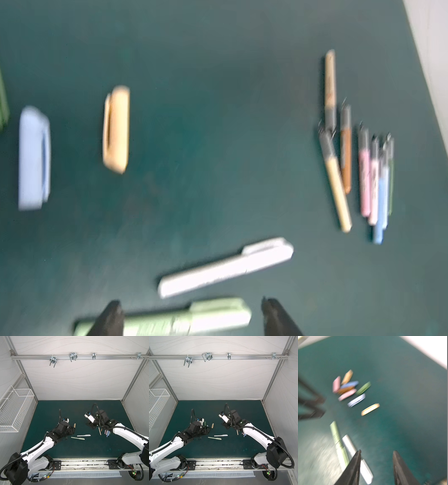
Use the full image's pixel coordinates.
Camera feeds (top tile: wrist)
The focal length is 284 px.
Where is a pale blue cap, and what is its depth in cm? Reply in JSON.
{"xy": [34, 157], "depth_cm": 18.4}
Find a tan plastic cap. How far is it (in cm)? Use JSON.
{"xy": [115, 128], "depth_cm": 21.6}
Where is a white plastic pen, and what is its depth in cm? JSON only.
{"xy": [225, 267], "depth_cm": 24.1}
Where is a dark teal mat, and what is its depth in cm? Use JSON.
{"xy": [186, 2], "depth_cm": 29.2}
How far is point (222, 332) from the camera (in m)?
0.24
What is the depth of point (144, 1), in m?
0.27
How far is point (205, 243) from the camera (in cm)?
24.5
